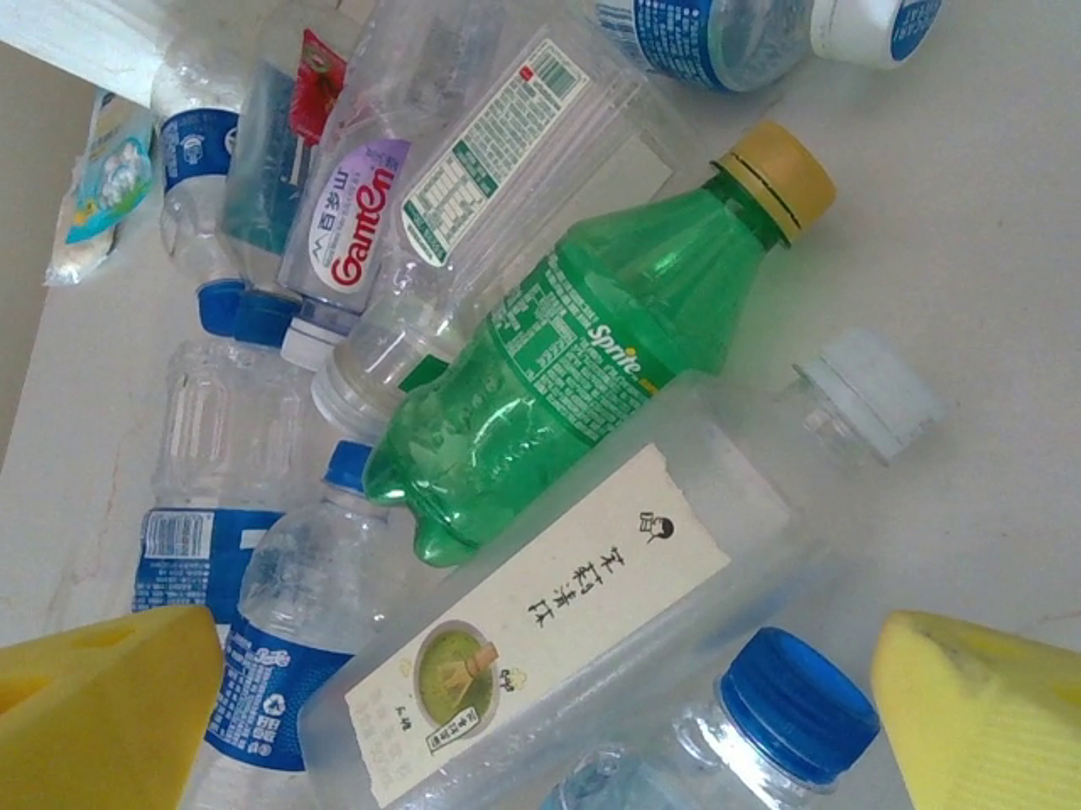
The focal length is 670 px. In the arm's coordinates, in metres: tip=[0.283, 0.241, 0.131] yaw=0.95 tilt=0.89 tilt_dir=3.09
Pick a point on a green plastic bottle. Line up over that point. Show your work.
Green plastic bottle: pixel (632, 304)
Spot straight below the gripper: (710, 617)
Offset right in the image ≈ -0.014 m
Offset up in the image ≈ 0.077 m
Image right, in the arm's axes = (cos(yaw), sin(yaw)) = (cos(0.95), sin(0.95)) = (0.582, 0.813)
Image up, in the arm's axes = (-sin(yaw), cos(yaw)) = (-0.813, 0.582)
Move = offset right × image right + offset up × image up = -0.014 × (0.582, 0.813) + 0.077 × (-0.813, 0.582) = (-0.071, 0.033) m
Goal = tip + move = (0.283, 0.241) + (-0.071, 0.033) = (0.212, 0.274) m
Length of the move = √((-0.071)² + 0.033²) = 0.078 m
Lined up before moving (within 0.02 m)? 0.078 ≥ 0.02, so no
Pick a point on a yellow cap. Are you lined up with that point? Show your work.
Yellow cap: pixel (771, 164)
Spot straight below the gripper: (710, 617)
Offset right in the image ≈ 0.020 m
Offset up in the image ≈ 0.111 m
Image right, in the arm's axes = (cos(yaw), sin(yaw)) = (cos(0.95), sin(0.95)) = (0.582, 0.813)
Image up, in the arm's axes = (-sin(yaw), cos(yaw)) = (-0.813, 0.582)
Move = offset right × image right + offset up × image up = 0.020 × (0.582, 0.813) + 0.111 × (-0.813, 0.582) = (-0.079, 0.081) m
Goal = tip + move = (0.283, 0.241) + (-0.079, 0.081) = (0.204, 0.322) m
Length of the move = √((-0.079)² + 0.081²) = 0.113 m
Lined up (within 0.02 m)? 0.113 ≥ 0.02, so no
